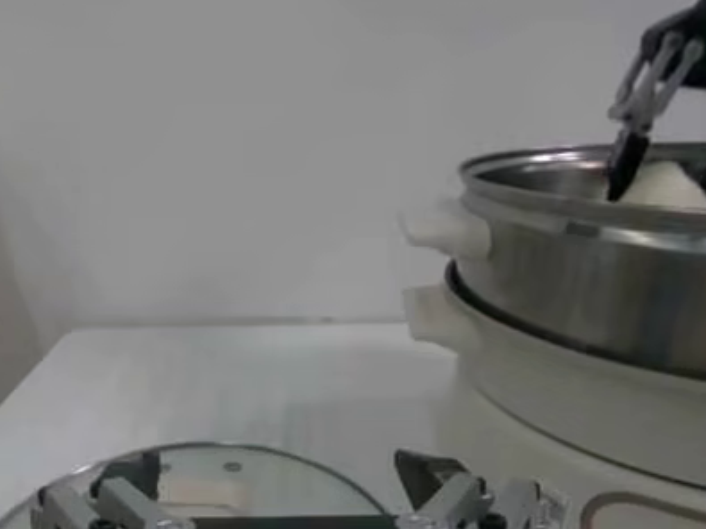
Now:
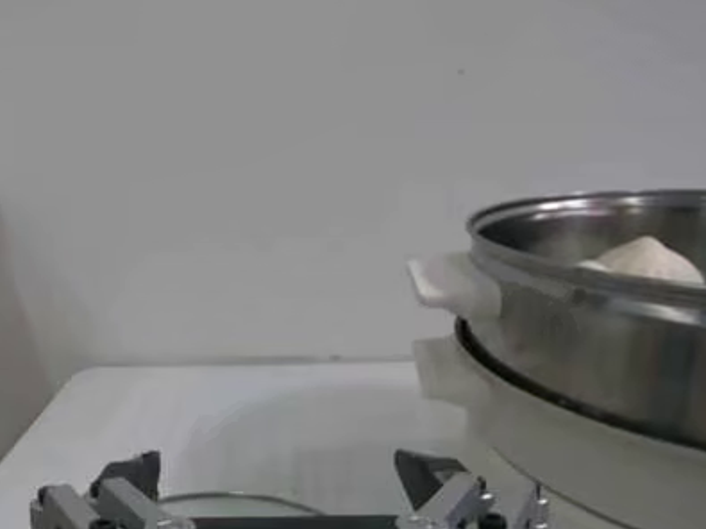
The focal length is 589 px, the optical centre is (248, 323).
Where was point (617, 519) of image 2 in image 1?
[600, 453]
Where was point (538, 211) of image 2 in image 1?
[529, 163]
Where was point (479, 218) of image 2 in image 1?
[471, 166]
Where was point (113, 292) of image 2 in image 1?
[105, 251]
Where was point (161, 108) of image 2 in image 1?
[154, 62]
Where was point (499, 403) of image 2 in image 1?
[487, 342]
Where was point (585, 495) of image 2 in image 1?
[569, 431]
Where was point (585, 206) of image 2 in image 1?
[576, 158]
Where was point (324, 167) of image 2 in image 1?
[318, 124]
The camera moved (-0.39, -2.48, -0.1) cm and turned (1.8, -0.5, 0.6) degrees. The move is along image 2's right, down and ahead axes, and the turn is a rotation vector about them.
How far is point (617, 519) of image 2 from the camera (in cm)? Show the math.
In image 1: (600, 453)
Lens distortion: small
Corrected for the turn = (600, 453) rotated by (-1.8, 0.5, -0.6) degrees = (611, 470)
Parallax in y = 470 - 519 = -49 px
Pixels from centre = 470 - 323 = 147 px
Depth = (focal length × move down - pixels from centre × move ahead) / parallax = (589 × (-2.48) - 147 × (-0.1)) / (-49) = (-1460.72 - (-14.7)) / (-49) = -1446.02 / (-49) = 29.5 cm
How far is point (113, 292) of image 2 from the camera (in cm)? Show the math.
In image 1: (105, 251)
Lens distortion: small
Corrected for the turn = (105, 251) rotated by (-1.8, 0.5, -0.6) degrees = (110, 271)
Parallax in y = 271 - 292 = -21 px
Pixels from centre = 271 - 323 = -52 px
Depth = (focal length × move down - pixels from centre × move ahead) / parallax = (589 × (-2.48) - (-52) × (-0.1)) / (-21) = (-1460.72 - 5.2) / (-21) = -1465.92 / (-21) = 69.8 cm
